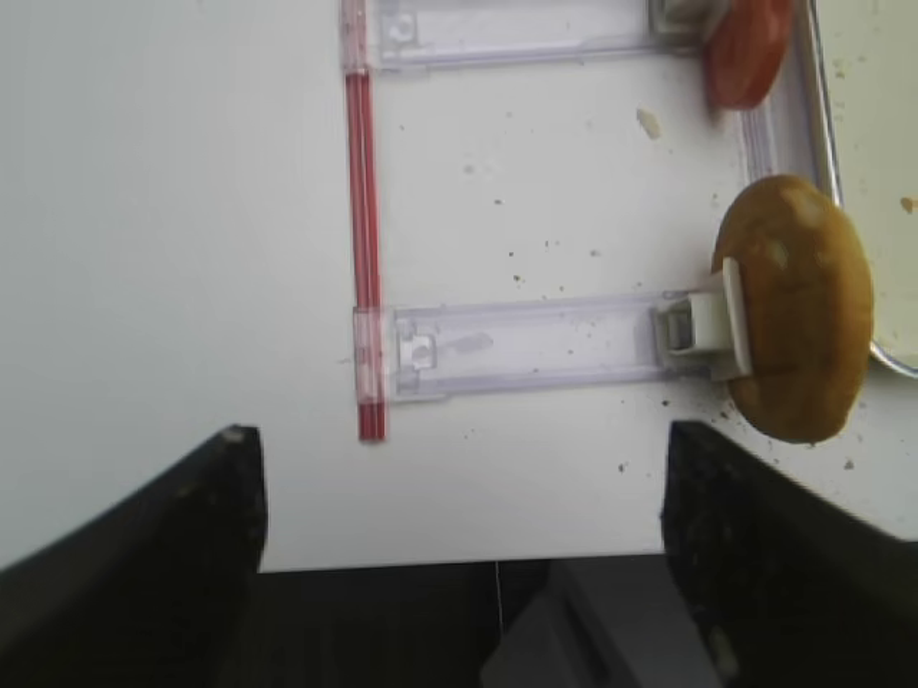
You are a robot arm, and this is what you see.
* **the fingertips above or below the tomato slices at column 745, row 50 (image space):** below
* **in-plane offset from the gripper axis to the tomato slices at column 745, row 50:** right: 103 millimetres, up: 64 millimetres
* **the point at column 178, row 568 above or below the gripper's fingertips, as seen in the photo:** below
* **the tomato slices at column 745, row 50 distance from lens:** 255 millimetres
